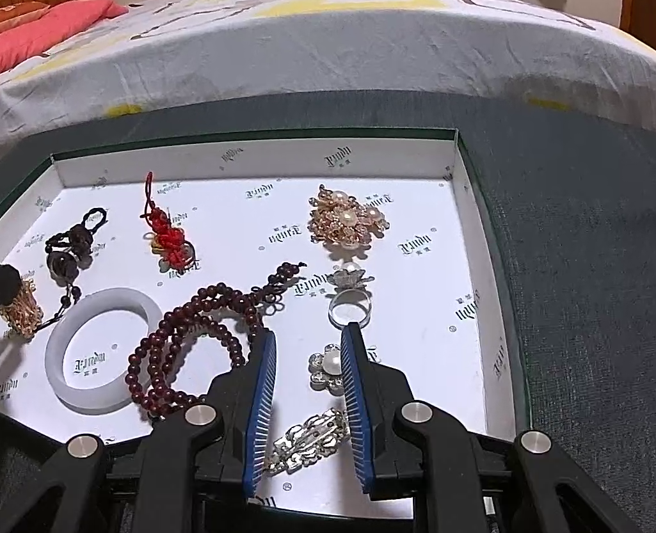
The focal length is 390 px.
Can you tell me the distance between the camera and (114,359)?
16.4cm

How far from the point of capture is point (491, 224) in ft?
0.537

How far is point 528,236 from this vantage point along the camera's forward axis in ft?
0.669

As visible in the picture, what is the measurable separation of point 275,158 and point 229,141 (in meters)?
0.034

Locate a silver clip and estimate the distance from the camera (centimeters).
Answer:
(306, 439), 13.5 centimeters

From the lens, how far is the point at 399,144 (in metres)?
0.232

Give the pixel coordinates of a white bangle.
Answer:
[104, 357]

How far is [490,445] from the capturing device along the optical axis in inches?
2.87

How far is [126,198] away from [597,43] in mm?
527

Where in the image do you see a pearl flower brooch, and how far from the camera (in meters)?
(327, 365), 0.155 meters

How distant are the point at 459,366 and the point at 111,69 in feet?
1.902

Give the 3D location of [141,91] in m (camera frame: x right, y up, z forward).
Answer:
(-0.260, 0.242, 0.463)

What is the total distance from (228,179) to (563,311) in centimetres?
22.4

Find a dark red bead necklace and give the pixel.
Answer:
(192, 340)

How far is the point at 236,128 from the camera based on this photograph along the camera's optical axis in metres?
0.359

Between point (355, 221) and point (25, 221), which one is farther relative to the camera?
point (25, 221)

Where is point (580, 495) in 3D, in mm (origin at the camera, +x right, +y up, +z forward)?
(46, -42, 51)

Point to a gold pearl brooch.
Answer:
(346, 217)

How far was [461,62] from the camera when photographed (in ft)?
1.257

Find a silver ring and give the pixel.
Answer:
(350,309)

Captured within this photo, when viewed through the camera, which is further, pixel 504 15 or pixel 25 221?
pixel 504 15

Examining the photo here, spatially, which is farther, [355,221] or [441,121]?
[441,121]

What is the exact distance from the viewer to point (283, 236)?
0.709 ft
